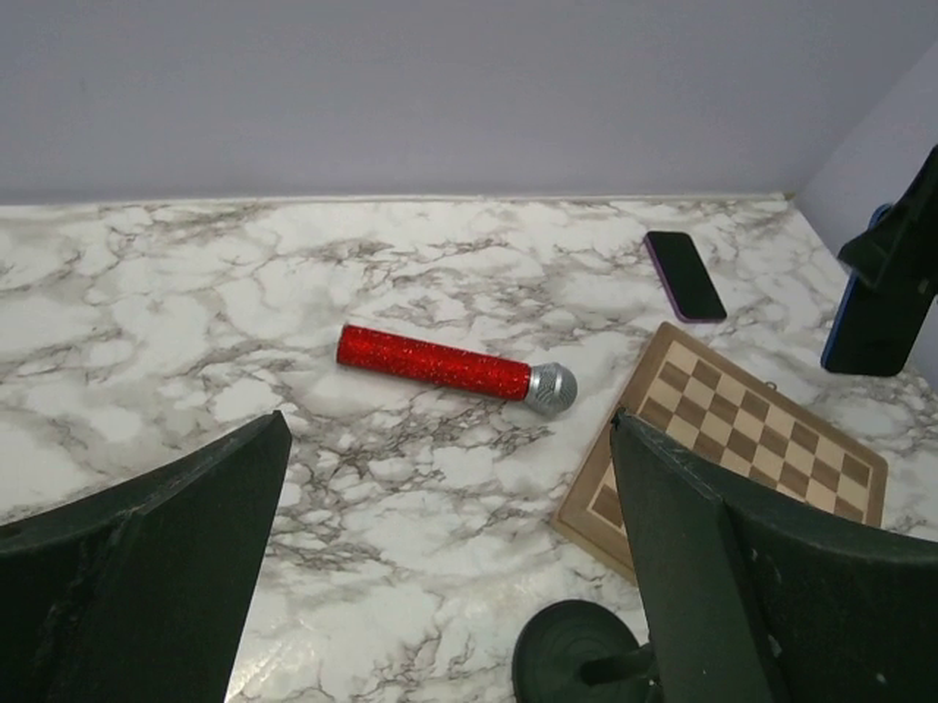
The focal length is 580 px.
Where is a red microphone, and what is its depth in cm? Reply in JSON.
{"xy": [545, 387], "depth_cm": 54.6}
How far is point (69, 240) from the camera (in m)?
0.560
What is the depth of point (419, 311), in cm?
61.6
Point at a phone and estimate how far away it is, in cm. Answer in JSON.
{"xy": [695, 300], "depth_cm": 71.7}
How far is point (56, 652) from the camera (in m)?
0.068
